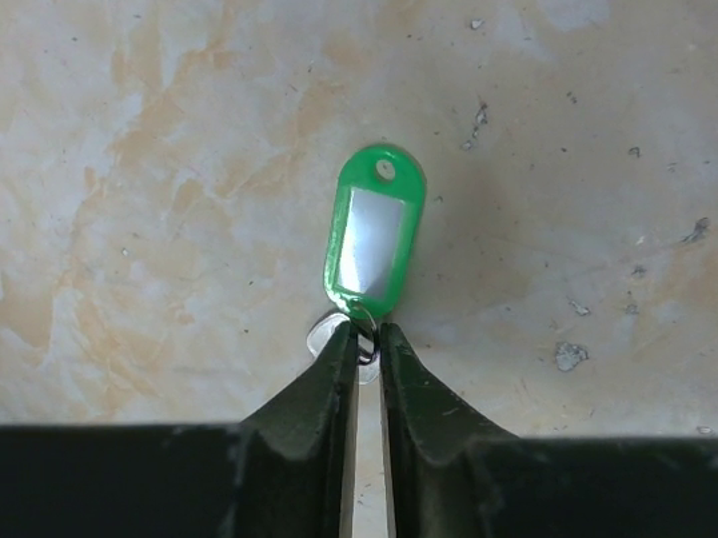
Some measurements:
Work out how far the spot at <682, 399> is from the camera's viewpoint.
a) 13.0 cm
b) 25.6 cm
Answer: a)
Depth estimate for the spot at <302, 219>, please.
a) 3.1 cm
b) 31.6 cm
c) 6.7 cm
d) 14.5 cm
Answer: d)
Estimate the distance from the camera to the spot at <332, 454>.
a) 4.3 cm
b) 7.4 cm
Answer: b)
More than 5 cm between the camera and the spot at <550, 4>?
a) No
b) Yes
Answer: b)
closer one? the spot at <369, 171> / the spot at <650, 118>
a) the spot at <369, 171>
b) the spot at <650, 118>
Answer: b)
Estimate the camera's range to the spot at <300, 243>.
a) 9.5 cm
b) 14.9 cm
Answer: b)
